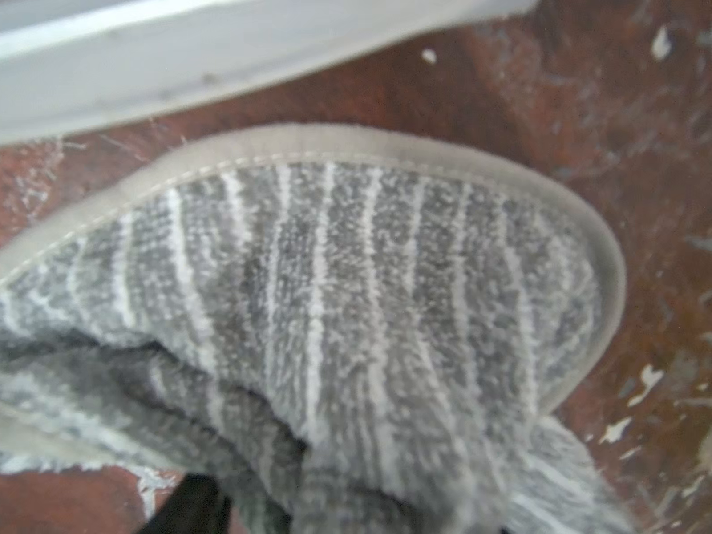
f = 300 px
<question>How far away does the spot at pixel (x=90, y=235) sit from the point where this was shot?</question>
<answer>6.2 cm</answer>
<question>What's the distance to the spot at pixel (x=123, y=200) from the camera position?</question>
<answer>6.3 cm</answer>
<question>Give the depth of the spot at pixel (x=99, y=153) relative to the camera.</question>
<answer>6.1 cm</answer>
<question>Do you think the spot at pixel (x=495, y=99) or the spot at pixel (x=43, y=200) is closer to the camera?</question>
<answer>The spot at pixel (x=43, y=200)</answer>
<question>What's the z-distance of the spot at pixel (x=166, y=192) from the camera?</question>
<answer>6.4 cm</answer>
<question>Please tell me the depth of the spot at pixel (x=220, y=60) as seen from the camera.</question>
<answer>6.2 cm</answer>
